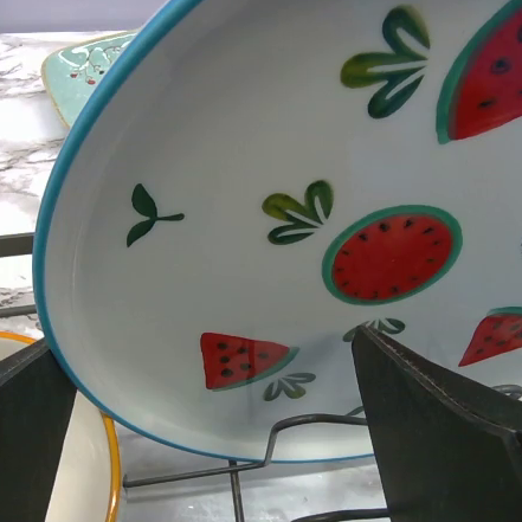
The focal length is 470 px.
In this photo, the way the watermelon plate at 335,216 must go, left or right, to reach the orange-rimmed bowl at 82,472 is left.
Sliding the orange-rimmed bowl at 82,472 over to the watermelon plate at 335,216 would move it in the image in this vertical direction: up.
